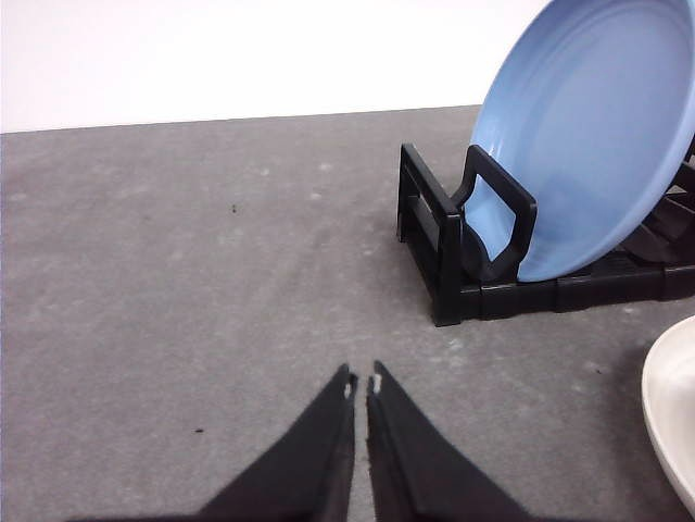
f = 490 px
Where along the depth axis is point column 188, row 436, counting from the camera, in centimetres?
I'd estimate 24.7 centimetres.
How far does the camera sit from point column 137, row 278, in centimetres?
Estimated at 36.3 centimetres.
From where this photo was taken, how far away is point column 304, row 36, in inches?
It's roughly 25.5 inches from the lens.
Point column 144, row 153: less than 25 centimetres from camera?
No
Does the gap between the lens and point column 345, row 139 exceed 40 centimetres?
Yes
